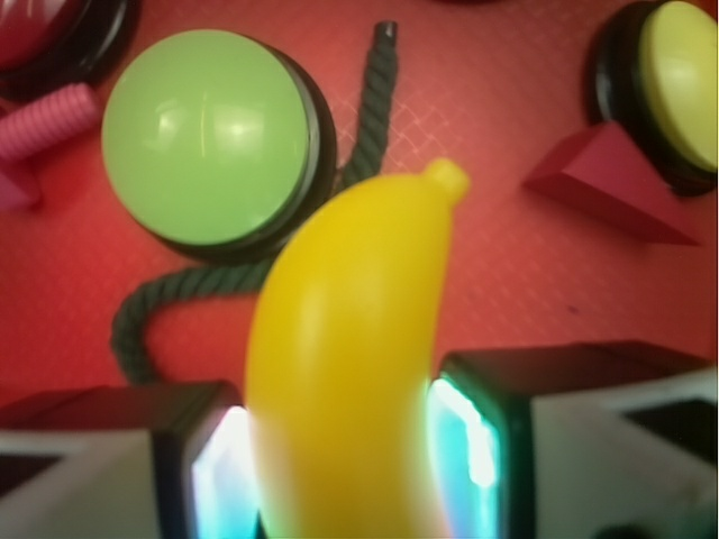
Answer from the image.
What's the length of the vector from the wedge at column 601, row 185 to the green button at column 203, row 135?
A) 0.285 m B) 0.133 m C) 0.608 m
B) 0.133 m
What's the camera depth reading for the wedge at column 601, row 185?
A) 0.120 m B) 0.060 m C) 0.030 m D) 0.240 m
A) 0.120 m
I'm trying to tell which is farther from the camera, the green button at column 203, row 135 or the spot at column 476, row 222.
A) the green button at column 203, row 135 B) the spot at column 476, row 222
B) the spot at column 476, row 222
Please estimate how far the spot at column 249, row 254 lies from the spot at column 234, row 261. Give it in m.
0.008 m
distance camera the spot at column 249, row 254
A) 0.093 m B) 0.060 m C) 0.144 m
C) 0.144 m
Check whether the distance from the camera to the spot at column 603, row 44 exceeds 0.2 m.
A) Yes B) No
B) No
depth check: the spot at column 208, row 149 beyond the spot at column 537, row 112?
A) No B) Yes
A) No
